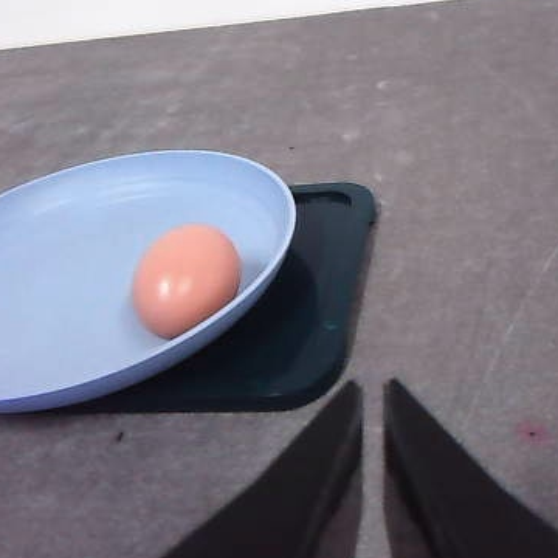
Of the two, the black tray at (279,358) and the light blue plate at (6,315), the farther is the light blue plate.
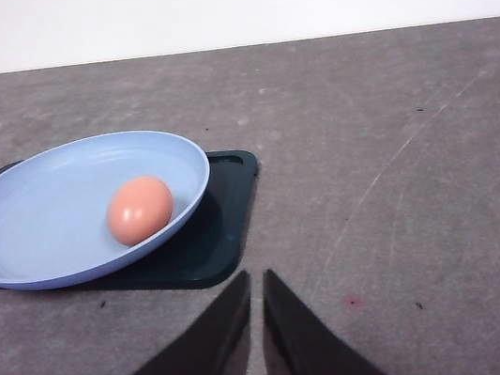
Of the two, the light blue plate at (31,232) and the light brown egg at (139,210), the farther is the light blue plate.
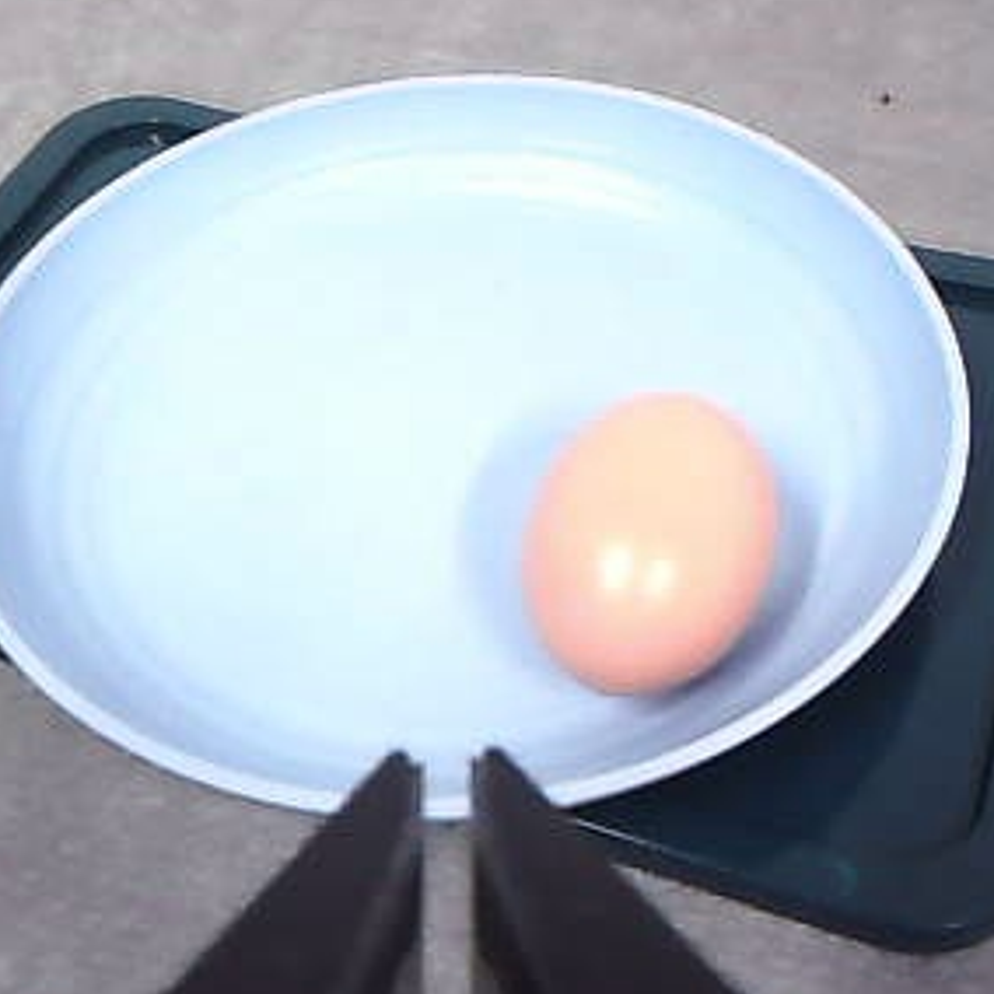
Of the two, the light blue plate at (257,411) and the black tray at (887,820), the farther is the light blue plate.
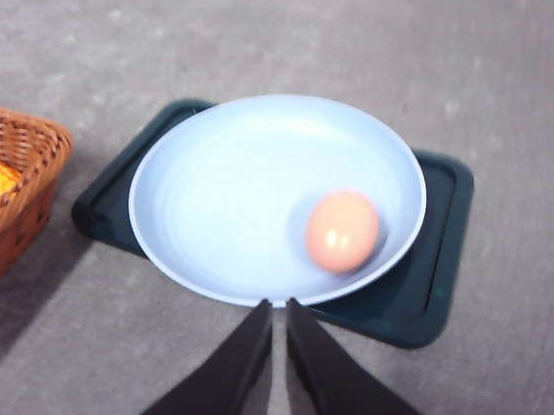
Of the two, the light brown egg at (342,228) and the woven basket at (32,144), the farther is the woven basket.
